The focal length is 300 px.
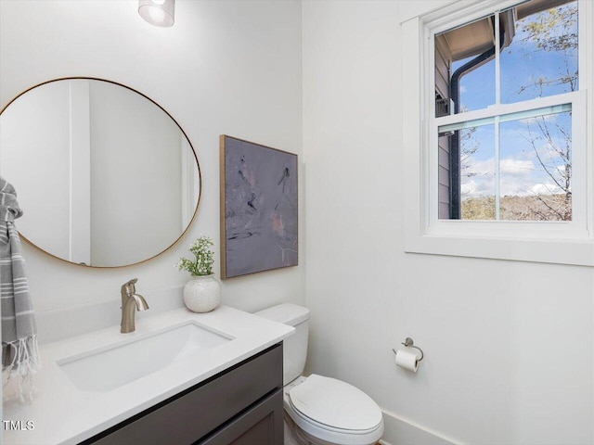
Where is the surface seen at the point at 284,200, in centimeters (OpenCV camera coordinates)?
(-8, -13, 181)

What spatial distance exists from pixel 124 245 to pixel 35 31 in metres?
0.74

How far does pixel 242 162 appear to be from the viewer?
1.55m

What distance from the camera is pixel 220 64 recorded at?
1.48 meters

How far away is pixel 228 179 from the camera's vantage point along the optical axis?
1484mm

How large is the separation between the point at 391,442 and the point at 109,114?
208 cm

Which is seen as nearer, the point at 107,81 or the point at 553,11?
the point at 107,81

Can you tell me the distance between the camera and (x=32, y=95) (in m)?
0.93

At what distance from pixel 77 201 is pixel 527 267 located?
1.78 m

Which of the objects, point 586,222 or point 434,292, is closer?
point 586,222

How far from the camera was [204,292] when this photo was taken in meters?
1.24

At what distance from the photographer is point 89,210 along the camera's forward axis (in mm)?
1056

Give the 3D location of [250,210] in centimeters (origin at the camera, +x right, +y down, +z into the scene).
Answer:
(-25, -6, 160)

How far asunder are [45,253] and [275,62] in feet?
4.92

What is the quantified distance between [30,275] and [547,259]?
6.20ft

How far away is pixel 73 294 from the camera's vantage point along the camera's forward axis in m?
1.03

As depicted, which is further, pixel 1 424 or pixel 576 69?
pixel 576 69

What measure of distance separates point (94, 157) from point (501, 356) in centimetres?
187

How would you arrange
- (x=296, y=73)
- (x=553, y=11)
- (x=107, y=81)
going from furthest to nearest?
(x=296, y=73), (x=553, y=11), (x=107, y=81)

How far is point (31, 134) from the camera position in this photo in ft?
3.05

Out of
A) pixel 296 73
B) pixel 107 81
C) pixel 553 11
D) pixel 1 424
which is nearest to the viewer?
pixel 1 424

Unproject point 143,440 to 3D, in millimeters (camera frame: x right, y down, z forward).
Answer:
(-347, 494, 677)

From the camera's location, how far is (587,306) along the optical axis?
1.18m
